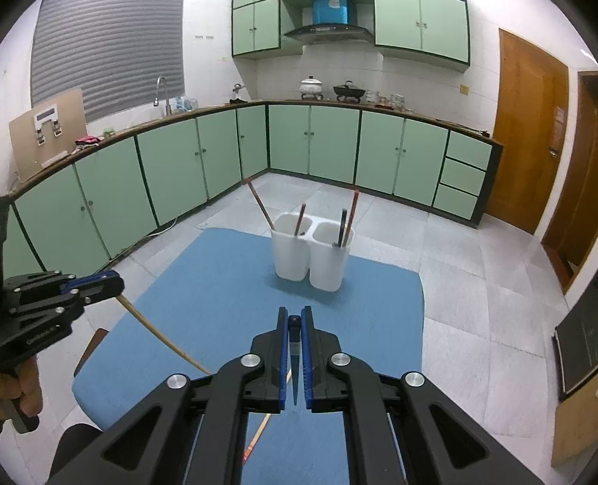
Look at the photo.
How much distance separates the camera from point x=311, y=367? Maybe 0.08 m.
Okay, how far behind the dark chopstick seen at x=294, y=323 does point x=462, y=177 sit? About 1.42 m.
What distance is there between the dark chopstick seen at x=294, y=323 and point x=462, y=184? Approximately 2.03 m.
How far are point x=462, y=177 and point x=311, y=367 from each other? I'd say 2.03 m.
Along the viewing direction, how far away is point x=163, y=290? Maybe 0.46 m.
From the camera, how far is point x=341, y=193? Maybe 2.06 m.
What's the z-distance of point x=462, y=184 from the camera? It's roughly 1.56 m from the lens.
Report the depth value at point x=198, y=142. 1.55 m from the camera.
